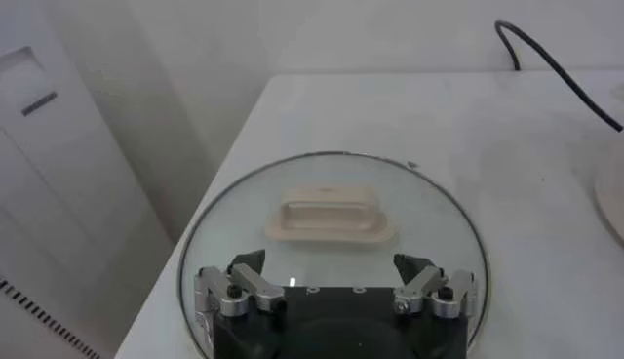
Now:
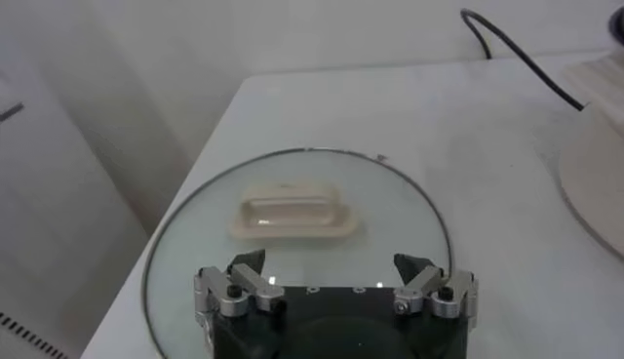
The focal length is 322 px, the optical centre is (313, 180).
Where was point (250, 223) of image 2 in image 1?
[287, 226]
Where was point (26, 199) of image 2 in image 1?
[54, 187]
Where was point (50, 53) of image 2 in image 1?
[80, 42]
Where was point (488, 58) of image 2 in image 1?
[518, 69]
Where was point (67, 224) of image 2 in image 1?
[90, 213]
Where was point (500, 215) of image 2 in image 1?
[534, 229]
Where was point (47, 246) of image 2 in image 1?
[71, 234]
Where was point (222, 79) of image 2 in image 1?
[248, 77]
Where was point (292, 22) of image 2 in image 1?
[322, 24]
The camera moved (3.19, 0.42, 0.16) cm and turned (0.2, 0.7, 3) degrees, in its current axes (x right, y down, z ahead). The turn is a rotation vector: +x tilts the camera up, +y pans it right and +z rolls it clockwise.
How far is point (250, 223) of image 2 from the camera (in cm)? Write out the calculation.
In image 1: (287, 226)
Lens distortion: small
Corrected for the turn = (287, 226) rotated by (-0.2, -0.7, -3) degrees = (286, 229)
Parallax in x = 286 - 250 = 36 px
Pixels from centre = 286 - 313 = -27 px
Depth = (focal length * move right - pixels from centre * move ahead) / parallax = (322 * 3.19 - (-27) * 0.16) / 36 = (1027.18 - (-4.32)) / 36 = 1031.5 / 36 = 28.7 cm
